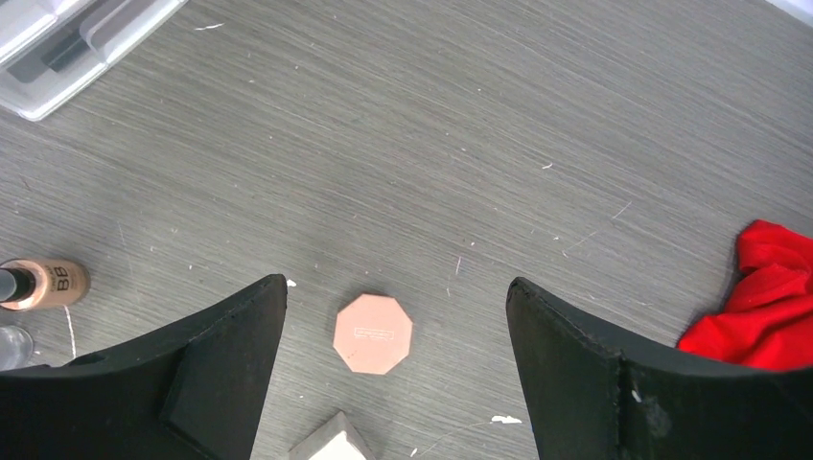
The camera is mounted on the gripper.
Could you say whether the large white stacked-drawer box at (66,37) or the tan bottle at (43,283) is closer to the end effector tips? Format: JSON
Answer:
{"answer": "tan bottle"}
